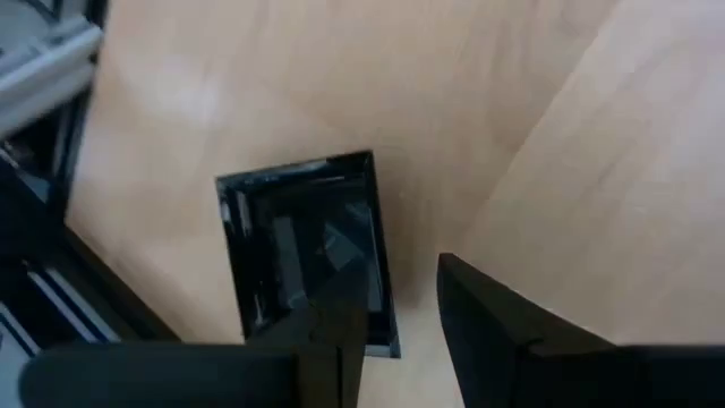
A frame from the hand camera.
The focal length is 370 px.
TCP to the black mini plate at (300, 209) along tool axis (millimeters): 21
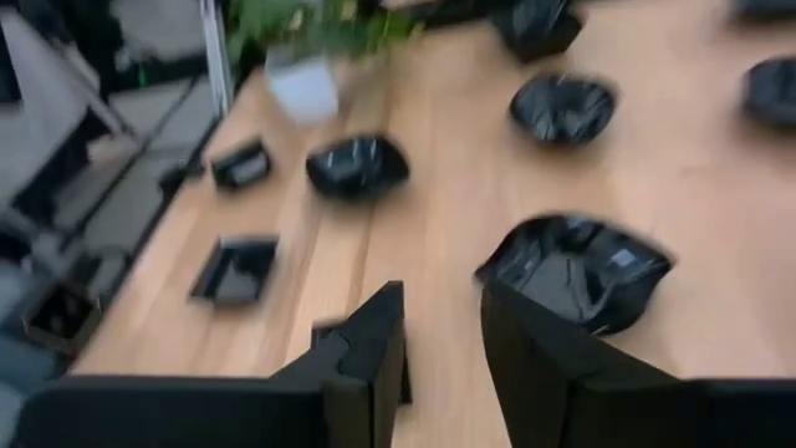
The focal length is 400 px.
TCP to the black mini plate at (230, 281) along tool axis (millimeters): 187
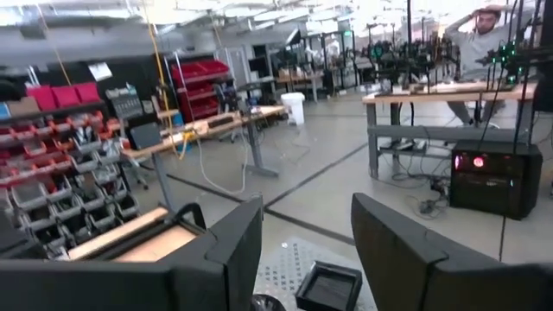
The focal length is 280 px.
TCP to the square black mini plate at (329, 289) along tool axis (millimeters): 153
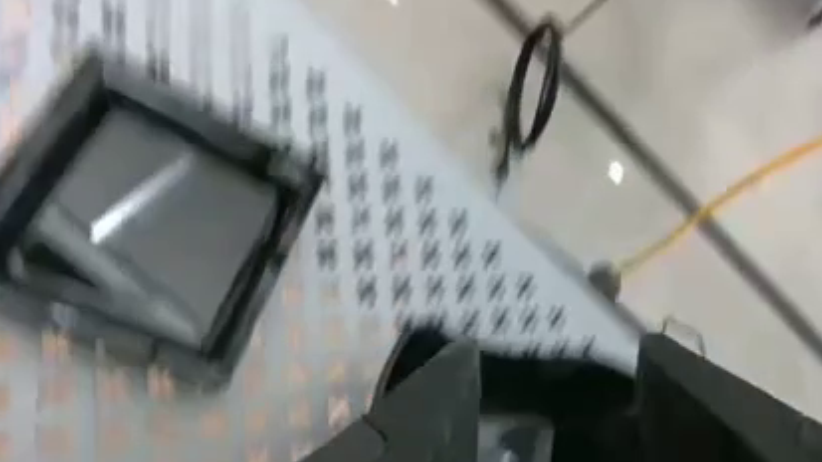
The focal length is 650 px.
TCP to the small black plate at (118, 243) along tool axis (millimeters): 44
